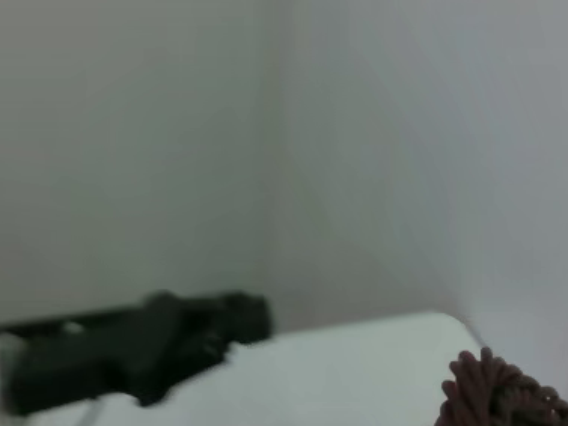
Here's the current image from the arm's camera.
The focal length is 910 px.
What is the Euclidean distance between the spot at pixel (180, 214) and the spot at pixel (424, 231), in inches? 30.6 inches
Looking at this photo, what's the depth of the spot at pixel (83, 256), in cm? 166.2 centimeters
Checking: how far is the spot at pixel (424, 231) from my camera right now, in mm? 942 millimeters
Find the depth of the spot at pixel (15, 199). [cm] 155.1 centimeters
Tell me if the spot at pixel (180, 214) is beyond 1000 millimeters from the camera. yes
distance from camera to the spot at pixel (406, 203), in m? 0.976 meters
